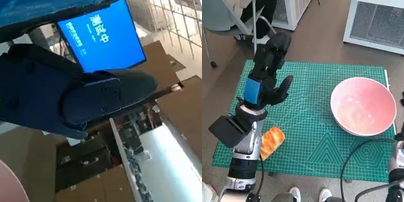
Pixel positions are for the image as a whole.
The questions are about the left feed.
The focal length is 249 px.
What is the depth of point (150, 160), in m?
3.151
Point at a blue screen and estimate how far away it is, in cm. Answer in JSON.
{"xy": [102, 41], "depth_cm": 130.9}
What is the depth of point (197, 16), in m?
4.891
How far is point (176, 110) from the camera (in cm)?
324.1
